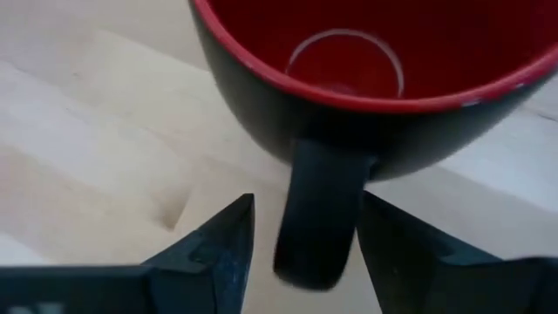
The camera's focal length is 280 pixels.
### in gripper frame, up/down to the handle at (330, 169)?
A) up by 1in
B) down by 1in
A

